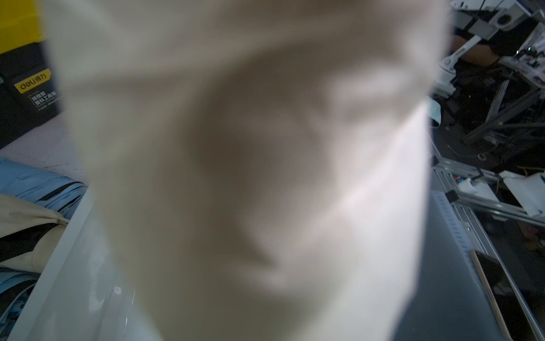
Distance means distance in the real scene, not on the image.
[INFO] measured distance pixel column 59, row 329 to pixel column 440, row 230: 0.684m.
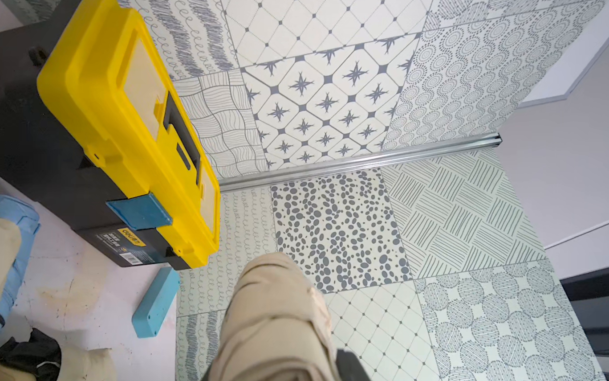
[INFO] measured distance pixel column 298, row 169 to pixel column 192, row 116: 0.359m.
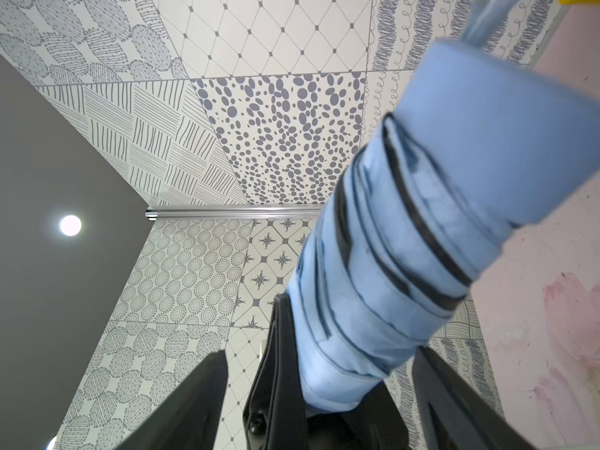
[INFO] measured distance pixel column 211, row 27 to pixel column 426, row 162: 0.495m.
